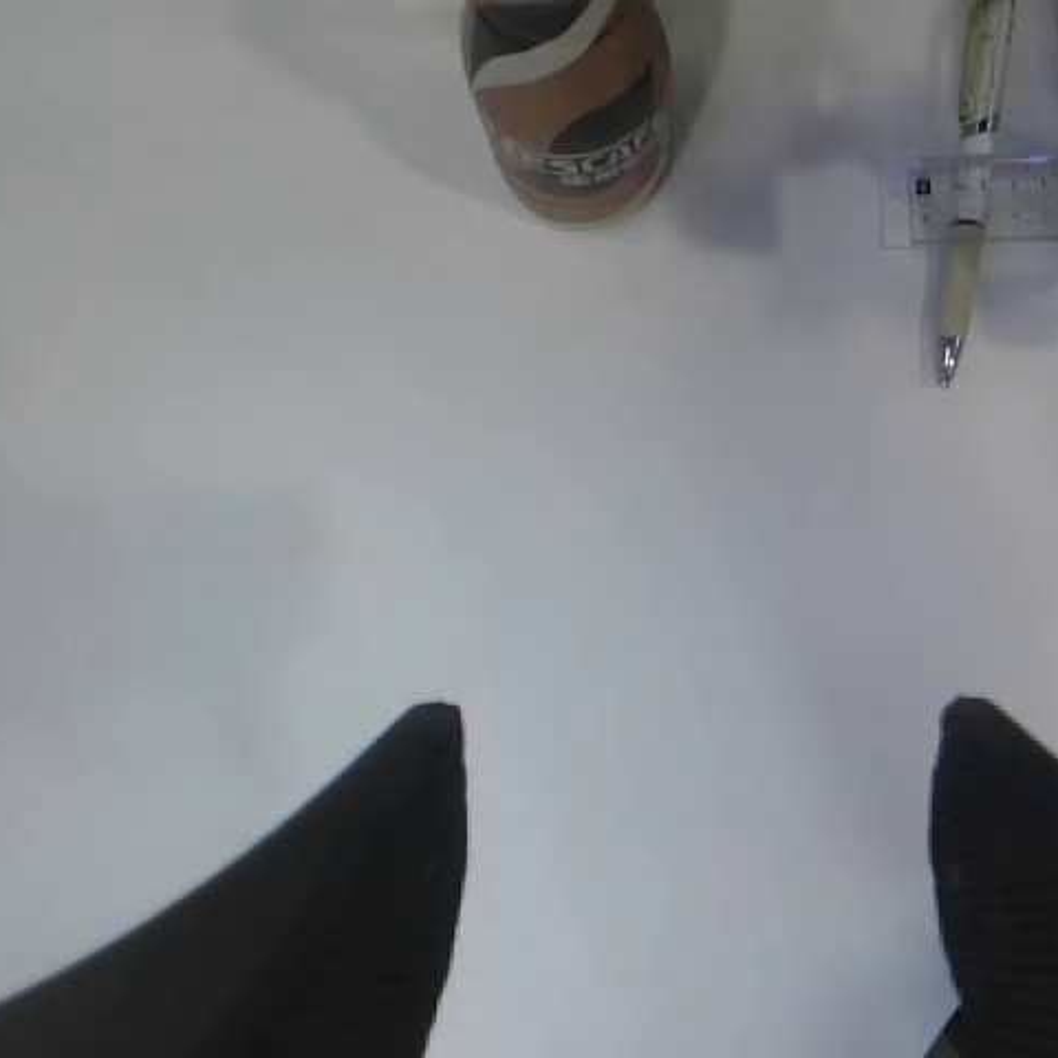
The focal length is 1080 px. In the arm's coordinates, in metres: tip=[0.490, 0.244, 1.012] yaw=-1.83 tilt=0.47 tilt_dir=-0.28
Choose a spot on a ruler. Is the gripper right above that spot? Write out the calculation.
Ruler: at (1041, 199)
Going straight down, the gripper lands at: (679, 663)
Gap right in the picture ≈ 0.120 m
Gap up in the picture ≈ 0.156 m
Picture right, in the arm's axes = (cos(yaw), sin(yaw)) = (cos(-1.83), sin(-1.83)) = (-0.256, -0.967)
Picture up, in the arm's axes = (-sin(yaw), cos(yaw)) = (0.967, -0.256)
Move = gap right * picture right + gap up * picture up = 0.120 * (-0.256, -0.967) + 0.156 * (0.967, -0.256) = (0.120, -0.156) m
Target = tip + move = (0.490, 0.244) + (0.120, -0.156) = (0.610, 0.088) m
Length of the move = sqrt(0.120^2 + (-0.156)^2) = 0.197 m
Lined up (within 0.02 m)? 0.197 >= 0.02, so no
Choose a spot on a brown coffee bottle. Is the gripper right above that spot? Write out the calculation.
Brown coffee bottle: at (571, 76)
Going straight down, the gripper lands at: (679, 663)
Gap right in the picture ≈ -0.029 m
Gap up in the picture ≈ 0.149 m
Picture right, in the arm's axes = (cos(yaw), sin(yaw)) = (cos(-1.83), sin(-1.83)) = (-0.256, -0.967)
Picture up, in the arm's axes = (-sin(yaw), cos(yaw)) = (0.967, -0.256)
Move = gap right * picture right + gap up * picture up = -0.029 * (-0.256, -0.967) + 0.149 * (0.967, -0.256) = (0.152, -0.010) m
Target = tip + move = (0.490, 0.244) + (0.152, -0.010) = (0.642, 0.234) m
Length of the move = sqrt(0.152^2 + (-0.010)^2) = 0.152 m
Lined up (within 0.02 m)? 0.152 >= 0.02, so no
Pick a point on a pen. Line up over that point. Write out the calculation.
Pen: at (981, 100)
Going straight down, the gripper lands at: (679, 663)
Gap right in the picture ≈ 0.100 m
Gap up in the picture ≈ 0.189 m
Picture right, in the arm's axes = (cos(yaw), sin(yaw)) = (cos(-1.83), sin(-1.83)) = (-0.256, -0.967)
Picture up, in the arm's axes = (-sin(yaw), cos(yaw)) = (0.967, -0.256)
Move = gap right * picture right + gap up * picture up = 0.100 * (-0.256, -0.967) + 0.189 * (0.967, -0.256) = (0.157, -0.145) m
Target = tip + move = (0.490, 0.244) + (0.157, -0.145) = (0.647, 0.099) m
Length of the move = sqrt(0.157^2 + (-0.145)^2) = 0.214 m
Lined up to begin with (within 0.02 m)? 0.214 >= 0.02, so no
